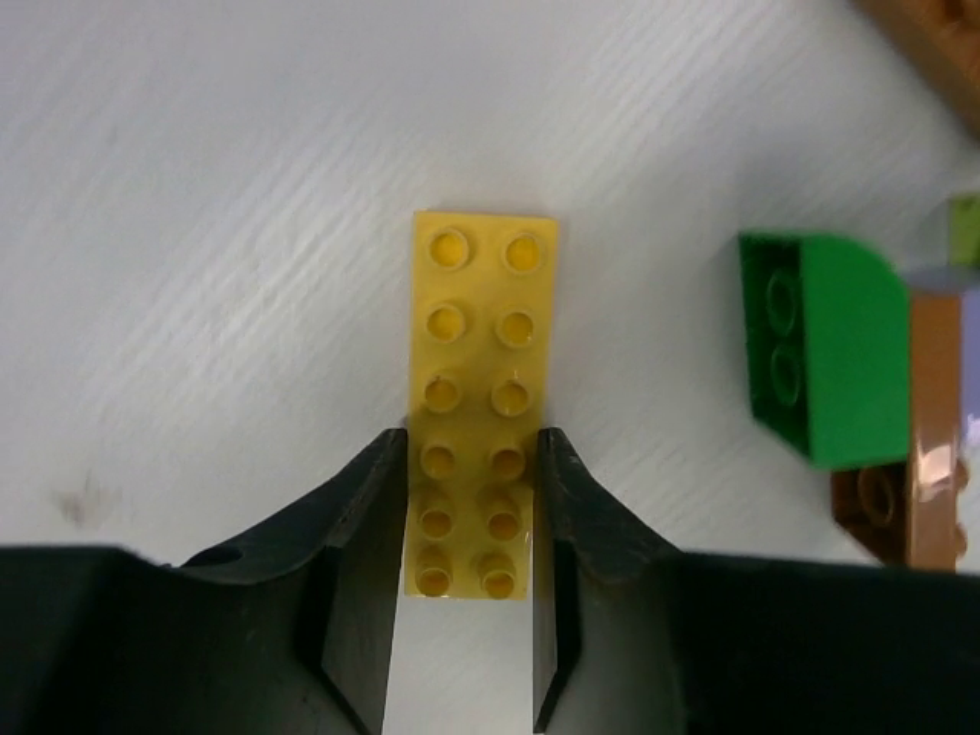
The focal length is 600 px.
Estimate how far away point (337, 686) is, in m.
0.084
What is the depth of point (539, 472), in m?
0.121
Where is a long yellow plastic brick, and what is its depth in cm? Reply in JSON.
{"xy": [484, 268], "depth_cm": 12.7}
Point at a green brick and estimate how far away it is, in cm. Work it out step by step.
Pixel: (824, 305)
Opposite edges: (824, 235), (824, 467)
Apparent size = 467 - 235 = 232 px
True size ≈ 4.4 cm
Distance = focal length × true size / apparent size = 600 × 4.4 / 232 = 11.4 cm
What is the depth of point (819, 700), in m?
0.029
